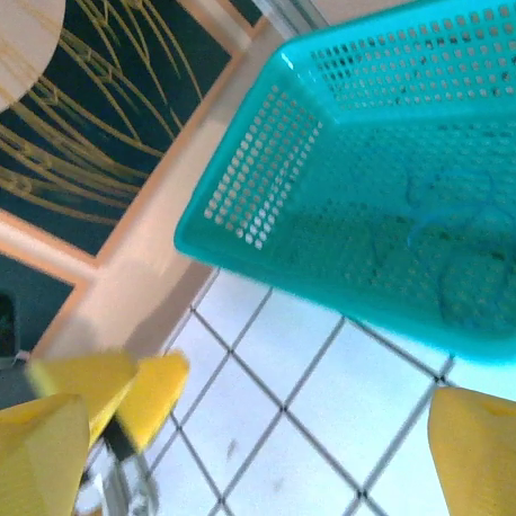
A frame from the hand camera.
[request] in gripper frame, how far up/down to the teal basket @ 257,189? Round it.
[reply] Down by 3in.
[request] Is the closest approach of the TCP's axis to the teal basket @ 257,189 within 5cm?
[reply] No.
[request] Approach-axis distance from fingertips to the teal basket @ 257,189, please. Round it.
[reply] Approximately 16in.
